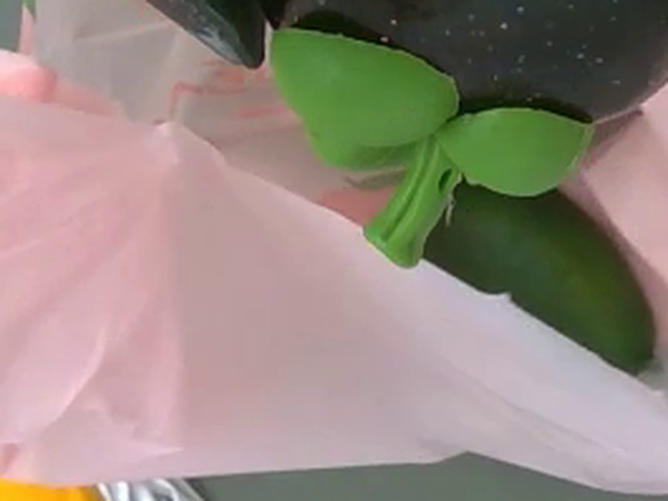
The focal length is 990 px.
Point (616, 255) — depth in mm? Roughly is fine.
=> 320 millimetres
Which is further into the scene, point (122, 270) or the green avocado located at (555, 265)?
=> the green avocado located at (555, 265)
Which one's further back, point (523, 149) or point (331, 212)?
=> point (331, 212)
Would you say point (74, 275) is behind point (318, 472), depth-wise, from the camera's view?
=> no
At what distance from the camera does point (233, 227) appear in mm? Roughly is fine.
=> 211 millimetres
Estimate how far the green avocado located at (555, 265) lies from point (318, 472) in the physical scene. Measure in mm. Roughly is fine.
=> 180 millimetres
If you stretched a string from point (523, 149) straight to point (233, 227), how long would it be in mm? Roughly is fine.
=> 100 millimetres
